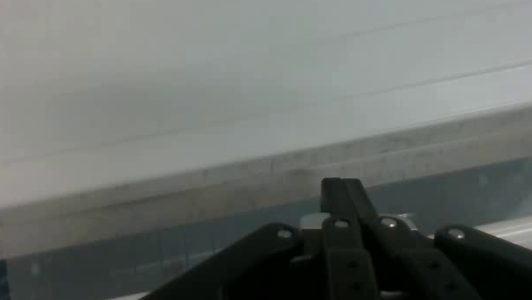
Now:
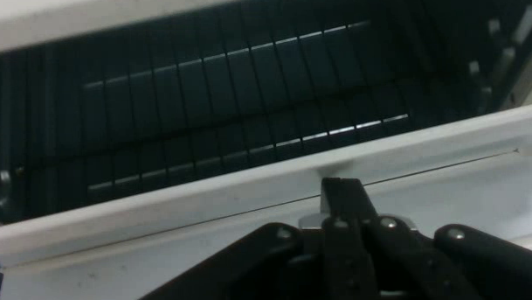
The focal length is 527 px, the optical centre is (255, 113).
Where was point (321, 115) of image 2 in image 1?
hidden
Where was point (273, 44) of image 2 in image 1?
hidden
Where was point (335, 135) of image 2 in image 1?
hidden
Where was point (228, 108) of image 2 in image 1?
hidden
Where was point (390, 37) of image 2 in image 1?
hidden
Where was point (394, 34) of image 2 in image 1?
hidden
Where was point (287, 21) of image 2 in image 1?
hidden
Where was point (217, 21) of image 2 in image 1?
hidden
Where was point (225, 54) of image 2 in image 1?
hidden
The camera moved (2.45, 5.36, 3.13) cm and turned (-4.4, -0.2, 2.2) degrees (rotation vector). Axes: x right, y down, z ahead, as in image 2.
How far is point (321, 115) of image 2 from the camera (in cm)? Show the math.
Match in image 1: hidden, so can't triangulate
Estimated depth ≈ 48.0 cm
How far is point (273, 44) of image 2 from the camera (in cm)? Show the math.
Match in image 1: hidden, so can't triangulate
Estimated depth ≈ 52.1 cm
